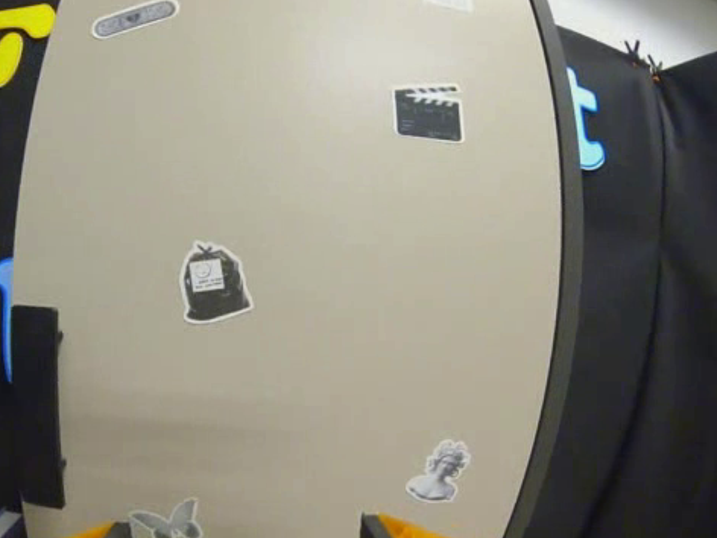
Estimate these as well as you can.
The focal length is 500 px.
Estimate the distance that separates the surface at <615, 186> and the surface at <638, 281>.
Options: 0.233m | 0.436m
0.233m
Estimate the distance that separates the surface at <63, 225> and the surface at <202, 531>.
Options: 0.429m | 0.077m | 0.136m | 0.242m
0.242m
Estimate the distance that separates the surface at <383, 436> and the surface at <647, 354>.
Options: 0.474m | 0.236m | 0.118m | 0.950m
0.950m
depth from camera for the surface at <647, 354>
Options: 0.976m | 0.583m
0.976m
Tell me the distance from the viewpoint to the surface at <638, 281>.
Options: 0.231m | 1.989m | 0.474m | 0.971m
0.971m
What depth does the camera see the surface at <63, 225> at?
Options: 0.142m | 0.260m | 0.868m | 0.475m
0.260m
